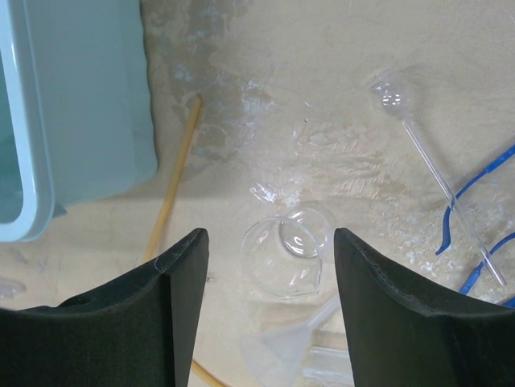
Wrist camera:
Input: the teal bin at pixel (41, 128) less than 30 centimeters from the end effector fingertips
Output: Yes
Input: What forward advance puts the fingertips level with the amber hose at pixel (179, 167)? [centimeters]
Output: 14.8 centimeters
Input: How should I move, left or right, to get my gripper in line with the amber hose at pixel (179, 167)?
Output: Left
